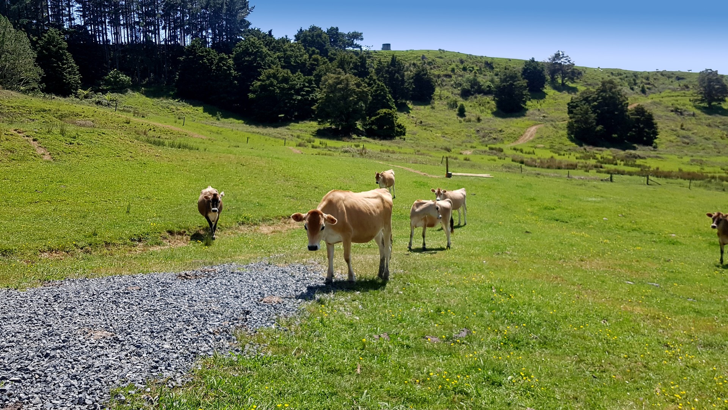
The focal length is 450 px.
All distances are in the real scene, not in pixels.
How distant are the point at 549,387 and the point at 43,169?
3216 cm

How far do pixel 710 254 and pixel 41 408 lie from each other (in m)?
31.9

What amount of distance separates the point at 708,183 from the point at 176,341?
68396mm

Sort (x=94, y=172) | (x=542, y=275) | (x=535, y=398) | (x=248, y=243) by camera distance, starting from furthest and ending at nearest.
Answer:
(x=94, y=172)
(x=248, y=243)
(x=542, y=275)
(x=535, y=398)

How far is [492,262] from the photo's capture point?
19219mm

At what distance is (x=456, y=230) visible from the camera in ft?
92.6

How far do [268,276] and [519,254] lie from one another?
43.0ft

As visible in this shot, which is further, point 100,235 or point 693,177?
point 693,177

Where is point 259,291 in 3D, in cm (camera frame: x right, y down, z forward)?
(-286, 236, 1220)

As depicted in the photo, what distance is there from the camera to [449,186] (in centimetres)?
4203

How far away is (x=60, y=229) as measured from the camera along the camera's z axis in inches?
780

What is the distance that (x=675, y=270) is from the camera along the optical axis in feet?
70.2

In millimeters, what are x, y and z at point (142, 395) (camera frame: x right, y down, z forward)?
(-3510, 3017, 7070)

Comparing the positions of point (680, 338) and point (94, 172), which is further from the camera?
point (94, 172)

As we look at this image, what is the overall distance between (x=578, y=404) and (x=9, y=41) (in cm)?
9886

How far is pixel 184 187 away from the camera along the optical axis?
30.1 metres

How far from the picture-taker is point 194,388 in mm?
7398

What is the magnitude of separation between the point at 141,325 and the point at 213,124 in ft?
245

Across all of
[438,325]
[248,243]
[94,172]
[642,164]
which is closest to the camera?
[438,325]

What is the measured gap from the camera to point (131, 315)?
9.77 m

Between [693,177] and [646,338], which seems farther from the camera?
[693,177]

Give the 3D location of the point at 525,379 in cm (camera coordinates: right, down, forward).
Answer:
(314, 338, 866)

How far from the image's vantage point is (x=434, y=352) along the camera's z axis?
31.2 feet
